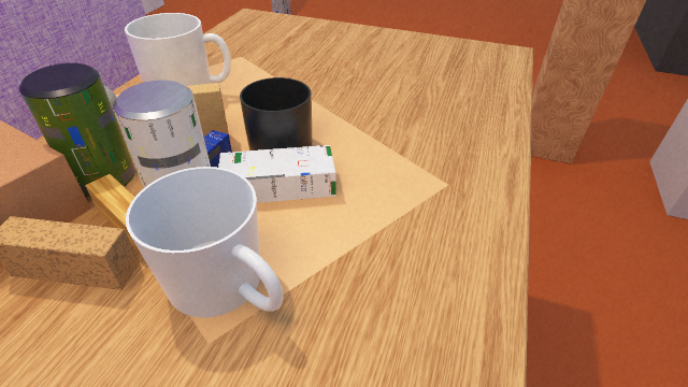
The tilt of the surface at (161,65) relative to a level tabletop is 89°.
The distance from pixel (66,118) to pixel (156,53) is 175 mm.
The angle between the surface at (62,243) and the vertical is 90°.
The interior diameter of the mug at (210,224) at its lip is 89 mm.
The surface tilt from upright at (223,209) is 4°.
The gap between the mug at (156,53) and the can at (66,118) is 112 mm.
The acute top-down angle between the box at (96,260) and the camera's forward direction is 83°.
